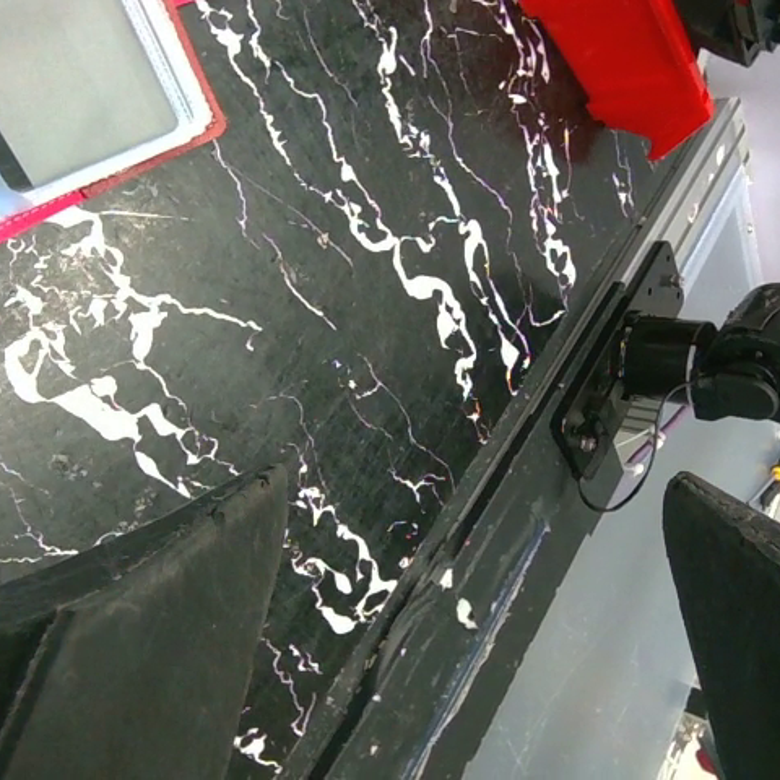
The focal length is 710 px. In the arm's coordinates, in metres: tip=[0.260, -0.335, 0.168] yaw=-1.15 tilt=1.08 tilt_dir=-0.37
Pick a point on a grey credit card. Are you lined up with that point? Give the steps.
Grey credit card: at (43, 65)
Spot straight below the gripper: (117, 391)
Error right in the picture ≈ -0.020 m
Error up in the picture ≈ 0.098 m
Picture right, in the arm's axes = (cos(yaw), sin(yaw)) = (cos(-1.15), sin(-1.15)) = (0.408, -0.913)
Picture up, in the arm's axes = (-sin(yaw), cos(yaw)) = (0.913, 0.408)
Move = error right × picture right + error up × picture up = -0.020 × (0.408, -0.913) + 0.098 × (0.913, 0.408) = (0.081, 0.058) m
New position = tip + move = (0.260, -0.335) + (0.081, 0.058) = (0.341, -0.277) m
Length of the move = √(0.081² + 0.058²) = 0.100 m
Lined up (within 0.02 m)? 0.100 ≥ 0.02, so no
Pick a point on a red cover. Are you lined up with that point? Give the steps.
Red cover: at (20, 223)
Spot straight below the gripper: (117, 391)
Error right in the picture ≈ -0.025 m
Error up in the picture ≈ 0.055 m
Picture right, in the arm's axes = (cos(yaw), sin(yaw)) = (cos(-1.15), sin(-1.15)) = (0.408, -0.913)
Picture up, in the arm's axes = (-sin(yaw), cos(yaw)) = (0.913, 0.408)
Move = error right × picture right + error up × picture up = -0.025 × (0.408, -0.913) + 0.055 × (0.913, 0.408) = (0.040, 0.045) m
New position = tip + move = (0.260, -0.335) + (0.040, 0.045) = (0.300, -0.290) m
Length of the move = √(0.040² + 0.045²) = 0.060 m
Lined up (within 0.02 m)? 0.060 ≥ 0.02, so no
